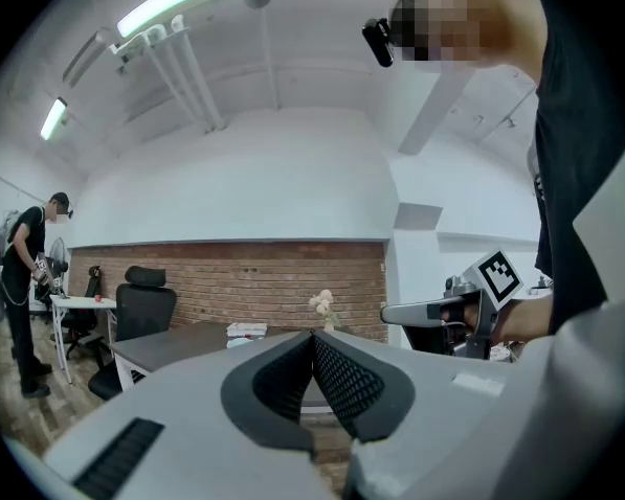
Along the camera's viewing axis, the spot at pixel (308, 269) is 124.0 cm out.
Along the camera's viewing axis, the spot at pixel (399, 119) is 99.7 cm out.
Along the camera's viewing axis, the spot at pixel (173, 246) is 127.6 cm out.
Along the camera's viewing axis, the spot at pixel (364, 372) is 5.8 cm out.
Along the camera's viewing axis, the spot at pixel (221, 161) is 133.6 cm out.
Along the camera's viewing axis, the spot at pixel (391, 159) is 108.9 cm out.
